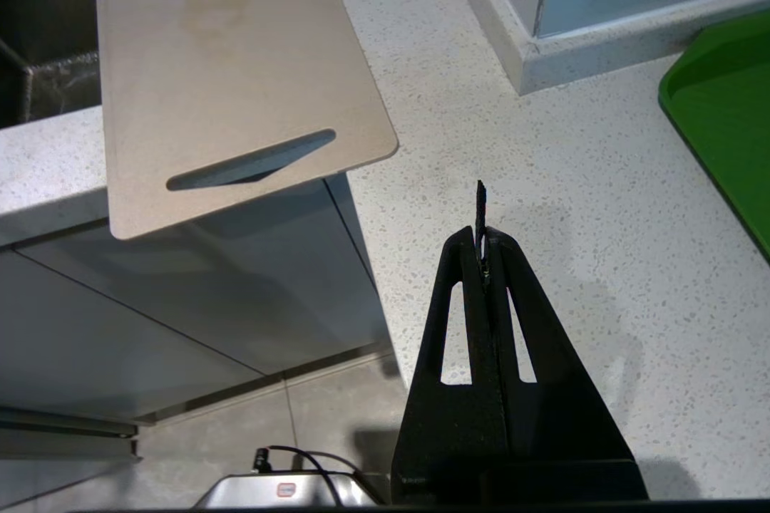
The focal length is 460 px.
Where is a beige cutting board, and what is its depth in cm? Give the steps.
Pixel: (234, 75)
Edge pixels: (104, 120), (382, 103)
Span in pixels = √((382 − 104)² + (120 − 103)²) = 279 px
True span ≈ 25.9 cm
Depth = focal length × true span ÷ span in pixels = 460 × 25.9 ÷ 279 = 42.7 cm
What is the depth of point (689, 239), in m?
0.36
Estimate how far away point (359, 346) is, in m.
1.11
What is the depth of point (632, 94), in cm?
42.2
